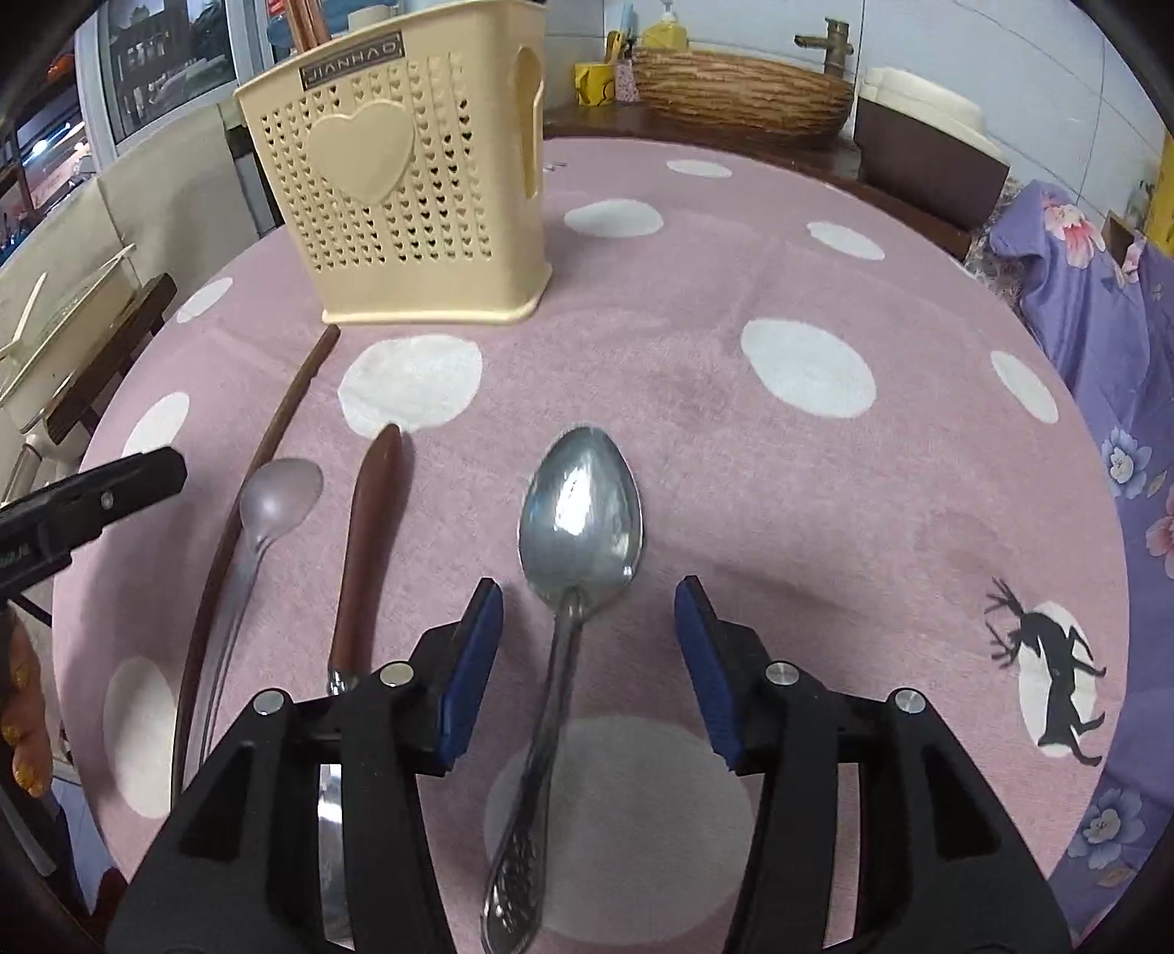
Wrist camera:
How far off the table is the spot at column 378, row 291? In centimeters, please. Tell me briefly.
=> Measured up from the table, the spot at column 378, row 291 is at 1.9 centimeters.
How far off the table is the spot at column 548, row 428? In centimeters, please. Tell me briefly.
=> Measured up from the table, the spot at column 548, row 428 is at 0.0 centimeters.
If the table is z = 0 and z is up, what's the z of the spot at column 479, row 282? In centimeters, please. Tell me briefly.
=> The spot at column 479, row 282 is 2.1 centimeters above the table.
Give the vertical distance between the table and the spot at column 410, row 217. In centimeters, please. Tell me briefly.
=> Measured up from the table, the spot at column 410, row 217 is at 5.8 centimeters.
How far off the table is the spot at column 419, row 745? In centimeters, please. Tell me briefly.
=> Relative to the table, the height of the spot at column 419, row 745 is 5.5 centimeters.
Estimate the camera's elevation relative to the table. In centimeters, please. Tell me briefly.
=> The camera is 12.5 centimeters above the table.
